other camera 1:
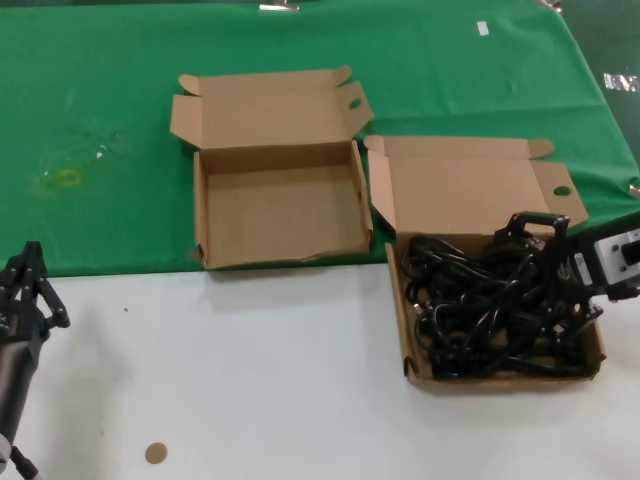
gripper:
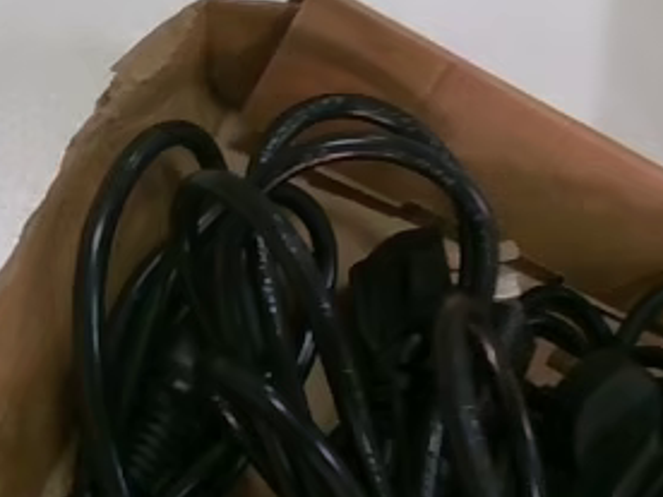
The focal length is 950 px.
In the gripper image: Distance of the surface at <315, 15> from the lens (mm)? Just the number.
244
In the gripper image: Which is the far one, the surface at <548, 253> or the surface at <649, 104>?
surface at <649, 104>
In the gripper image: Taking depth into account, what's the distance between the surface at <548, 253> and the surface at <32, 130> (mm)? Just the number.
158
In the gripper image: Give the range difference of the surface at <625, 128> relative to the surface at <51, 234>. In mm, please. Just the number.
120
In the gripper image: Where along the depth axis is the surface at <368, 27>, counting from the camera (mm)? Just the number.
245
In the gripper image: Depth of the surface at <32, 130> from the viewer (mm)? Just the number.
275
